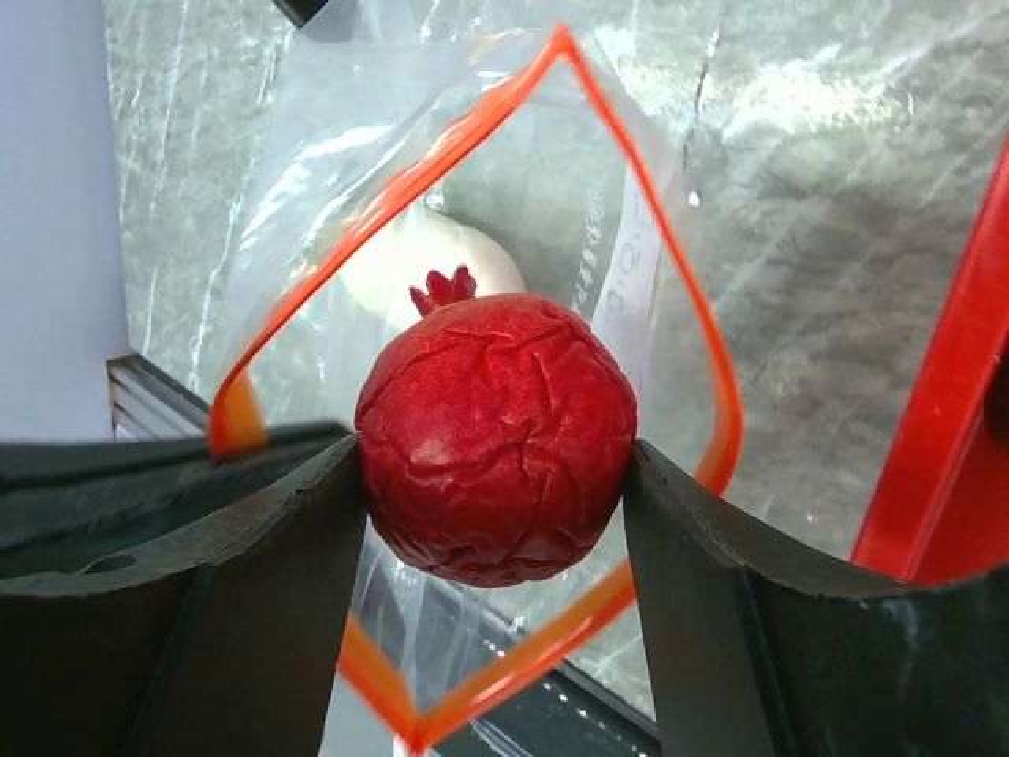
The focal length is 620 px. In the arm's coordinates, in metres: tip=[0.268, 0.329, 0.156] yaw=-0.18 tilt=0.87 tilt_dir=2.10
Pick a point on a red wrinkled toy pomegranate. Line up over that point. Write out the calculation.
Red wrinkled toy pomegranate: pixel (497, 434)
Where the gripper would land: (494, 452)
Offset right in the image ≈ 0.020 m
Offset up in the image ≈ 0.016 m
Image right, in the arm's axes = (cos(yaw), sin(yaw)) = (cos(-0.18), sin(-0.18)) = (0.984, -0.179)
Image up, in the arm's axes = (-sin(yaw), cos(yaw)) = (0.179, 0.984)
Move = offset right × image right + offset up × image up = 0.020 × (0.984, -0.179) + 0.016 × (0.179, 0.984) = (0.023, 0.012) m
New position = tip + move = (0.268, 0.329) + (0.023, 0.012) = (0.291, 0.341) m
Distance to move = √(0.023² + 0.012²) = 0.026 m
Lined up already (within 0.02 m)? 0.026 ≥ 0.02, so no
